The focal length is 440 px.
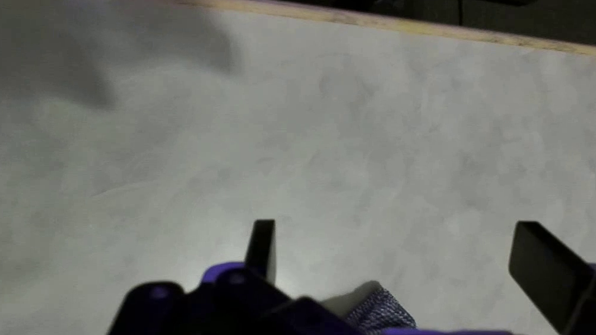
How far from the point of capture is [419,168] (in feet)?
1.163

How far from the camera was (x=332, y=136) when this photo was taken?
0.319m

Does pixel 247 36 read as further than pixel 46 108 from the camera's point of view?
Yes

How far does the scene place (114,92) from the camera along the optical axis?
0.843ft

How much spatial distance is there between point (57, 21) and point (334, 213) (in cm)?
20.8

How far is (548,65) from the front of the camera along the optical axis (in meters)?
0.415

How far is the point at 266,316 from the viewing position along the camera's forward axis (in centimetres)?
9.3

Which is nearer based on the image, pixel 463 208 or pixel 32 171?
pixel 32 171

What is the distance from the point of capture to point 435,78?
357 mm

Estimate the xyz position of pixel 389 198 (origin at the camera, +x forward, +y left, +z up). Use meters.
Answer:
(0.343, -0.073, -0.025)

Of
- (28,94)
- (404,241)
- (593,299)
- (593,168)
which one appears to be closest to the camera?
(593,299)

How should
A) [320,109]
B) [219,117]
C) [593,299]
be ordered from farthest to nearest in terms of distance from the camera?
[320,109] → [219,117] → [593,299]

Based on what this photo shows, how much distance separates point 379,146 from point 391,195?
4.1cm

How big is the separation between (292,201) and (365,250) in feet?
0.248

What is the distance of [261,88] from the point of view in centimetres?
29.4

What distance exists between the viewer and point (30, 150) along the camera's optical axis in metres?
0.241

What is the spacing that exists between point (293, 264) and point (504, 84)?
252mm

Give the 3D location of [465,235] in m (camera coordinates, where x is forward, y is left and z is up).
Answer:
(0.380, -0.149, -0.061)

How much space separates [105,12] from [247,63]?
0.085m

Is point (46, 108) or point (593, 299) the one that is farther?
point (46, 108)

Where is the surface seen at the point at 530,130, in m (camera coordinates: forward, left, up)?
(0.409, -0.223, 0.035)

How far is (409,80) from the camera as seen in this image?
346 mm

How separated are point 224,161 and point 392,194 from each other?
5.46 inches
